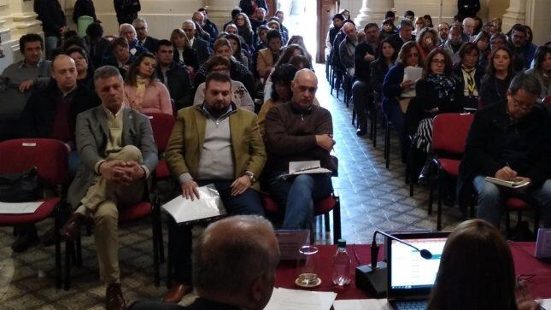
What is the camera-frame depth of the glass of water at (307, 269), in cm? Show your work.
Edge pixels: (308, 244), (307, 289)
True size across the line of sight ≈ 19.6 cm
Size in pixels = √((308 − 307)² + (289 − 244)²) = 45 px
Focal length ≈ 700 px
Depth = focal length × true size ÷ size in pixels = 700 × 19.6 ÷ 45 = 304.9 cm
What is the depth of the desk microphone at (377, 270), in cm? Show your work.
Edge pixels: (401, 238), (373, 296)
True size across the line of sight ≈ 26.8 cm
Size in pixels = √((401 − 373)² + (296 − 238)²) = 64 px
Depth = focal length × true size ÷ size in pixels = 700 × 26.8 ÷ 64 = 293.1 cm
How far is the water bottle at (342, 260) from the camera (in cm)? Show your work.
Edge pixels: (341, 239), (341, 288)
True size across the line of sight ≈ 21.0 cm
Size in pixels = 288 − 239 = 49 px
Depth = focal length × true size ÷ size in pixels = 700 × 21.0 ÷ 49 = 300.0 cm
